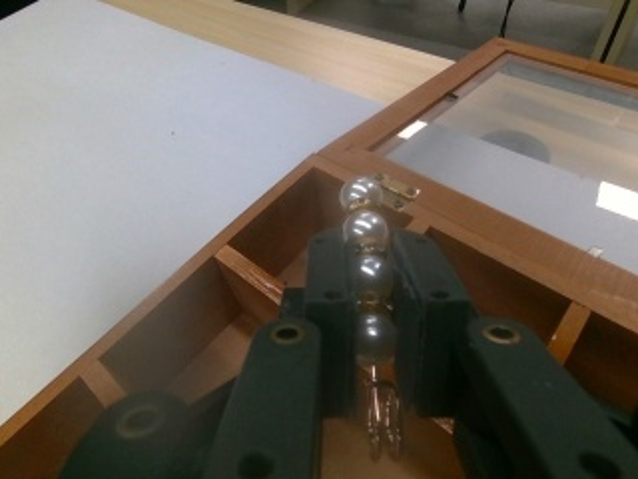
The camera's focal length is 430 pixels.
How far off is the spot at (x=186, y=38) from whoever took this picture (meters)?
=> 0.404 m
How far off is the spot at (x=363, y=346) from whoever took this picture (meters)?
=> 0.086 m
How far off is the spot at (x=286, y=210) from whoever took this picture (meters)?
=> 0.206 m
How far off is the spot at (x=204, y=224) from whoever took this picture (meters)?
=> 0.261 m
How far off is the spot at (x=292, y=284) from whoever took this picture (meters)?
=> 0.224 m
